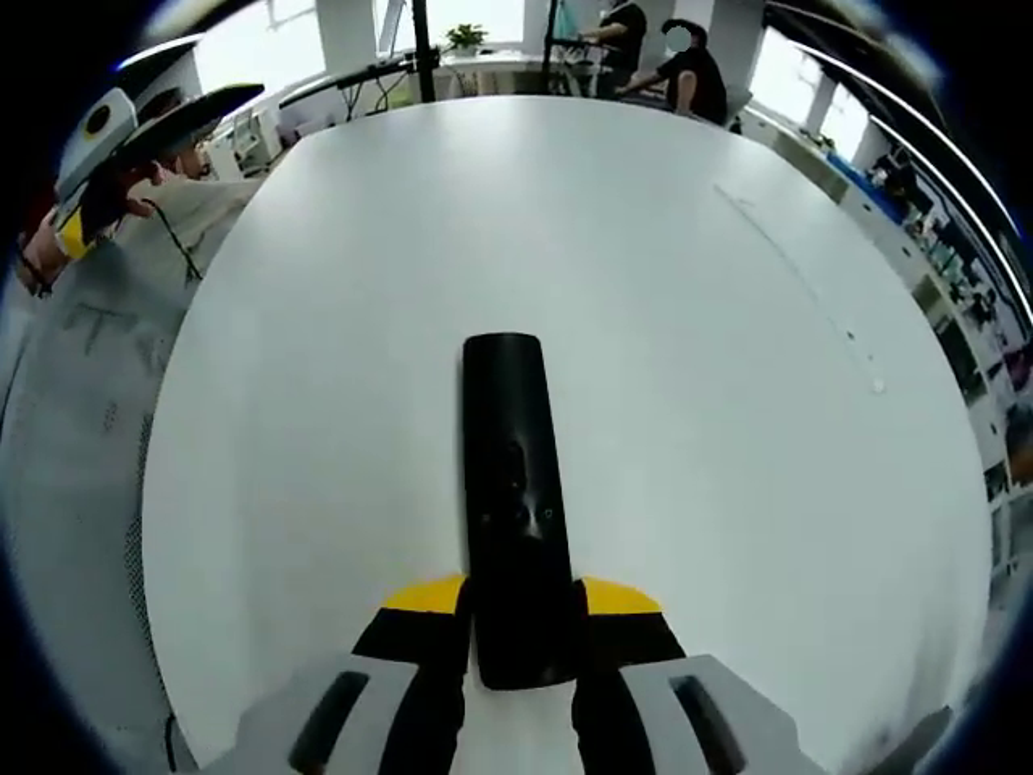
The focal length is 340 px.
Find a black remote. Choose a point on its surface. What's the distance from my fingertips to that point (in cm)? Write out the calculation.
Where the fingertips would meet: at (547, 552), depth ≈ 12.8 cm
Black remote: at (522, 585), depth ≈ 10.4 cm
Forward = object depth − fingertip depth = 10.4 − 12.8 = -2.4 cm
Right of the fingertips ≈ -1.0 cm
Down from the fingertips ≈ 0.2 cm
Total distance = √(forward² + right² + down²) = √((-2.4)² + (-1.0)² + 0.2²) = 2.6 cm
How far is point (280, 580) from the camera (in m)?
0.12
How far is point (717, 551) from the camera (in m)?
0.13
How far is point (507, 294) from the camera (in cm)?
19.0
